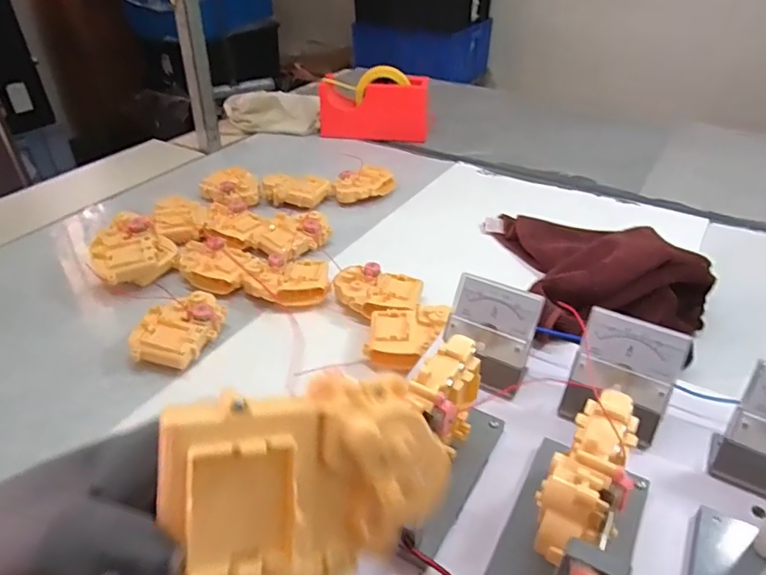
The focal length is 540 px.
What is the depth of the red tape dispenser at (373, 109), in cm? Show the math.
Opposite edges: (319, 104), (428, 104)
Physical size ≈ 20.4 cm
Size in the image = 428 - 319 = 109 px
Depth = focal length × physical size / size in the image = 540 × 20.4 / 109 = 101.1 cm
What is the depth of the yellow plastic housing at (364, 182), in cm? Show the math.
Opposite edges: (333, 190), (393, 176)
Physical size ≈ 9.4 cm
Size in the image = √((393 - 333)² + (190 - 176)²) = 62 px
Depth = focal length × physical size / size in the image = 540 × 9.4 / 62 = 81.9 cm
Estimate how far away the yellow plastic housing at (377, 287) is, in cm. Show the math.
Opposite edges: (338, 301), (420, 279)
Physical size ≈ 9.5 cm
Size in the image = √((420 - 338)² + (301 - 279)²) = 85 px
Depth = focal length × physical size / size in the image = 540 × 9.5 / 85 = 60.4 cm
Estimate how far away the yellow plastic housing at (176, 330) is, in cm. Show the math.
Opposite edges: (209, 293), (144, 362)
Physical size ≈ 9.6 cm
Size in the image = √((209 - 144)² + (362 - 293)²) = 95 px
Depth = focal length × physical size / size in the image = 540 × 9.6 / 95 = 54.6 cm
